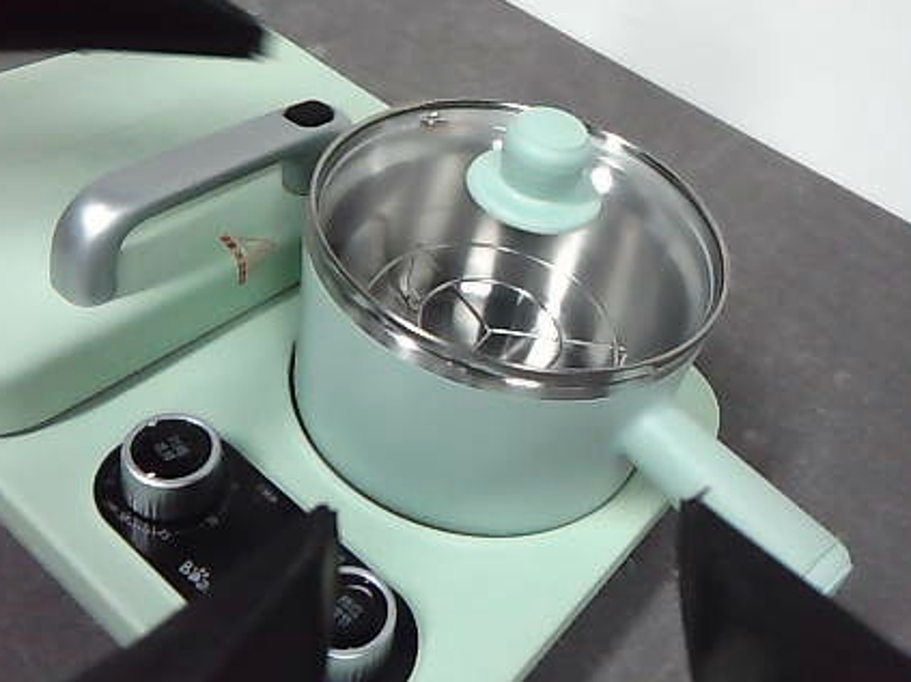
> What's the fingertip-to-target distance if the target is the silver handle near <296, 134>?
My estimate: 30.5 centimetres.
